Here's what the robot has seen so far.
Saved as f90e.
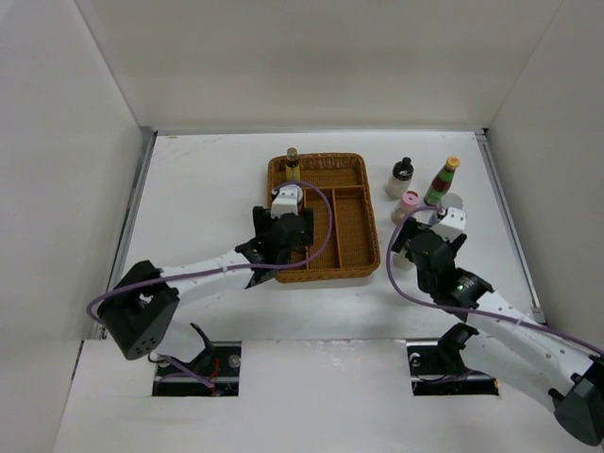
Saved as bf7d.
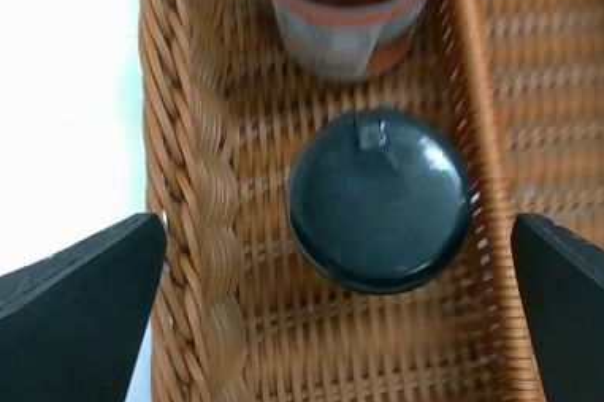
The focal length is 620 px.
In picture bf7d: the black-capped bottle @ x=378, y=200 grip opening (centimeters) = 4.1
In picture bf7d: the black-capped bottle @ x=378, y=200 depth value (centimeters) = 13.4
